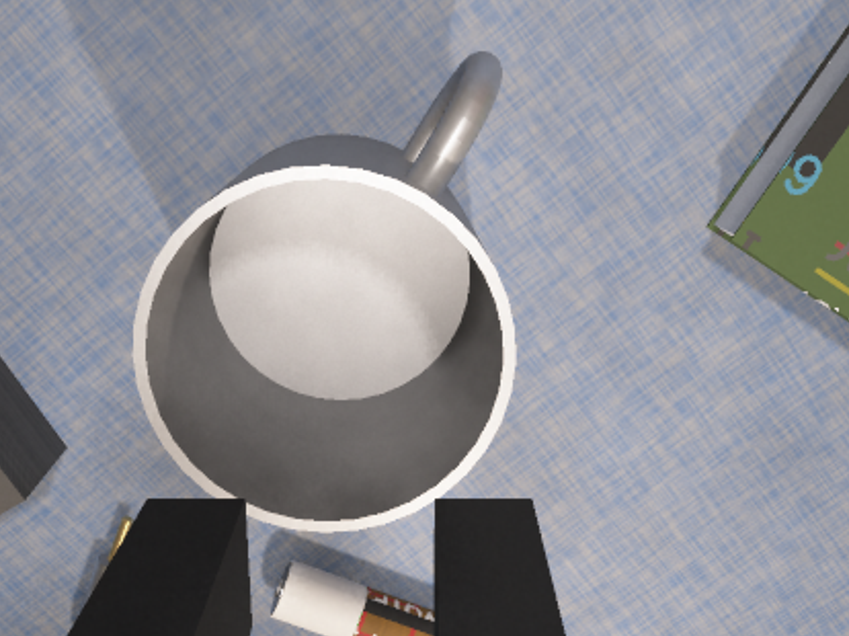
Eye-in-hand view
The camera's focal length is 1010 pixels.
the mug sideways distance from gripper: 0.018 m left
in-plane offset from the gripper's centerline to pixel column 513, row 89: 0.041 m right; 0.050 m up
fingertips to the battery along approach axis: 0.187 m
